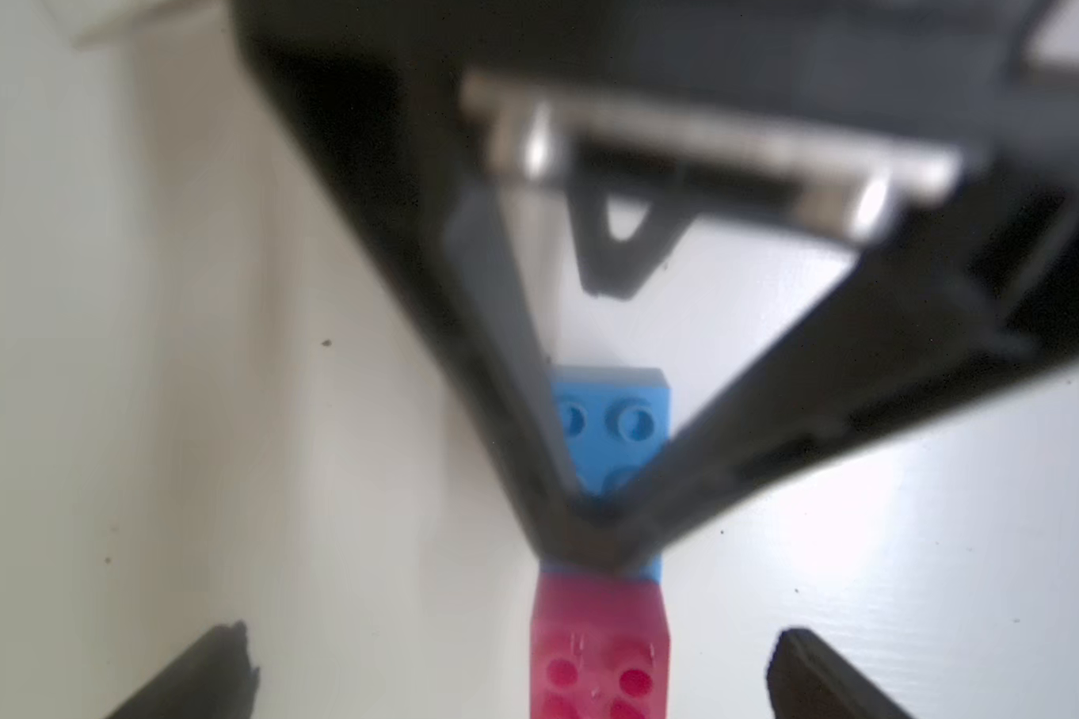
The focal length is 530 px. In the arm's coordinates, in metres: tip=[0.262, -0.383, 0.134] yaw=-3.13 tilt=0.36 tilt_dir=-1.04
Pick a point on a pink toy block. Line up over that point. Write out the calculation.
Pink toy block: at (600, 639)
Where the gripper would land: (563, 444)
Error right in the picture ≈ 0.016 m
Error up in the picture ≈ -0.009 m
Picture right, in the arm's axes = (cos(yaw), sin(yaw)) = (cos(-3.13), sin(-3.13)) = (-1.000, -0.012)
Picture up, in the arm's axes = (-sin(yaw), cos(yaw)) = (0.012, -1.000)
Move = error right × picture right + error up × picture up = 0.016 × (-1.000, -0.012) + (-0.009) × (0.012, -1.000) = (-0.016, 0.009) m
New position = tip + move = (0.262, -0.383) + (-0.016, 0.009) = (0.246, -0.374) m
Distance to move = √((-0.016)² + 0.009²) = 0.018 m
Lined up before moving (within 0.02 m)? 0.018 < 0.02, so yes
